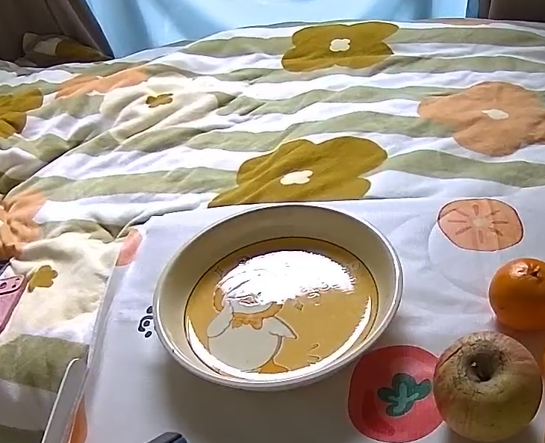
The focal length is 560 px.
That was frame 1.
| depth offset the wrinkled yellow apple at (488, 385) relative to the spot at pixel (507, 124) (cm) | -66 |
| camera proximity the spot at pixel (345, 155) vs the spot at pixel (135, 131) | spot at pixel (345, 155) |
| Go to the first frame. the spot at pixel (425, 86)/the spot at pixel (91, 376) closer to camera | spot at pixel (91, 376) |
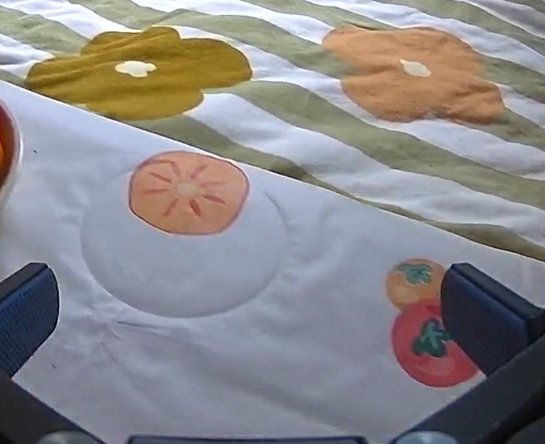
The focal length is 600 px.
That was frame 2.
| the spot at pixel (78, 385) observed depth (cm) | 31 |
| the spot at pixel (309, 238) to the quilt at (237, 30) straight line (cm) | 58 |
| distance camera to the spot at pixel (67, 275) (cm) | 36 |
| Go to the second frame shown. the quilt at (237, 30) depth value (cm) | 90 |
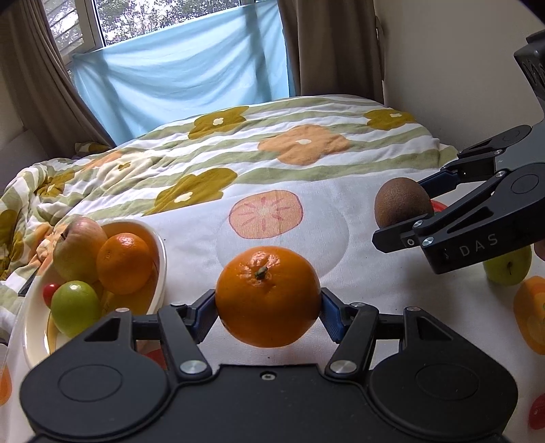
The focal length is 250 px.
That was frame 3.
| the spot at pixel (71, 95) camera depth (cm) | 99 |
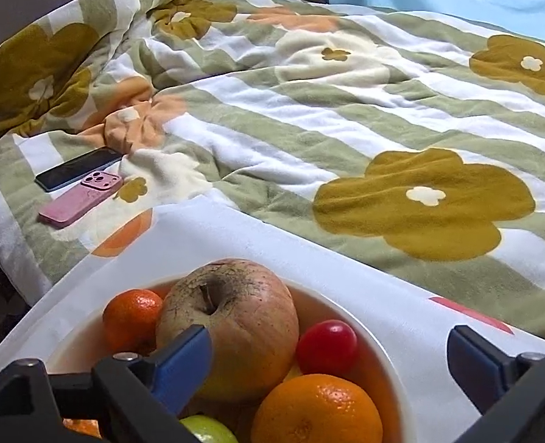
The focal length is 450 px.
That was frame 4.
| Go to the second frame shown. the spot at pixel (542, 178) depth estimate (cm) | 76 |
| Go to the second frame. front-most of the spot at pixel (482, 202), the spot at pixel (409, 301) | spot at pixel (409, 301) |
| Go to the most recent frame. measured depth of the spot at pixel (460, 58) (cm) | 91 |
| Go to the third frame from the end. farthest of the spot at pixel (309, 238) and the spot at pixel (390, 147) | spot at pixel (390, 147) |
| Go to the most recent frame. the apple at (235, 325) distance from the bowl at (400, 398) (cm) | 8 |
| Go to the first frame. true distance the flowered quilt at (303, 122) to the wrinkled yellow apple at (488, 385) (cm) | 81 |
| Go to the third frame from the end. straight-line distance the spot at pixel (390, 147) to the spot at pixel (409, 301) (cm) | 42 |
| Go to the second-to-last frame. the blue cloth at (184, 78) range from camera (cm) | 121 |
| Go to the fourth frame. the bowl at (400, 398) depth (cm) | 19 |
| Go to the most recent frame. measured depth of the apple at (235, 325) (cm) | 20 |
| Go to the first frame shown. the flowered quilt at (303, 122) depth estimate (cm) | 107 |
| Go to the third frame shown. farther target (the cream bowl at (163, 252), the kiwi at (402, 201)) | cream bowl |
